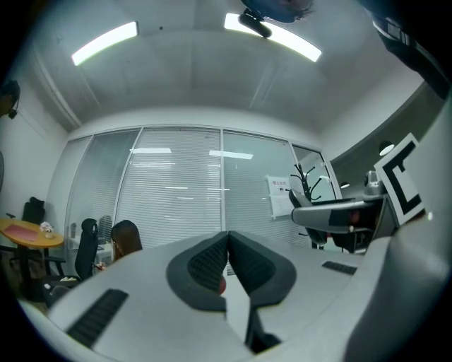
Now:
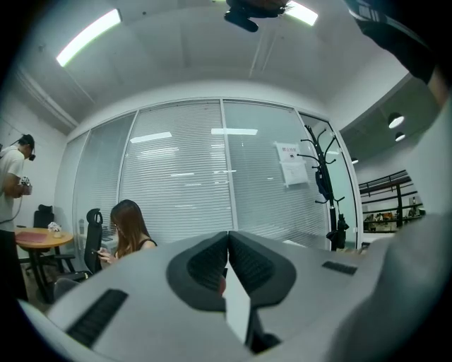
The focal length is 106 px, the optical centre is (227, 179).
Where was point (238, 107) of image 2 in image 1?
[236, 139]
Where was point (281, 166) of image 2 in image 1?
[270, 199]
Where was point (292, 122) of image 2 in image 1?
[285, 155]
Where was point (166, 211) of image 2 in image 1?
[160, 232]
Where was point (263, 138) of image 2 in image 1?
[256, 170]
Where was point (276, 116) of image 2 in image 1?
[270, 149]
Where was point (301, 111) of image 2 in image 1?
[294, 143]
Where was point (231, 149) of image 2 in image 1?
[226, 180]
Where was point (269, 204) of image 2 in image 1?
[256, 233]
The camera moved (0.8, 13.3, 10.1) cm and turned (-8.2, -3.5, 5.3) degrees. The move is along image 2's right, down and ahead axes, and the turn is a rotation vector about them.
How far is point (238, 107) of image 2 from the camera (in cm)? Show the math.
Same point in image 1: (236, 139)
Lens distortion: too large to triangulate
Depth by eye: about 110.6 cm
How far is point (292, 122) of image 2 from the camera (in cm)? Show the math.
Same point in image 1: (285, 155)
Lens distortion: too large to triangulate
Depth by eye: about 115.0 cm
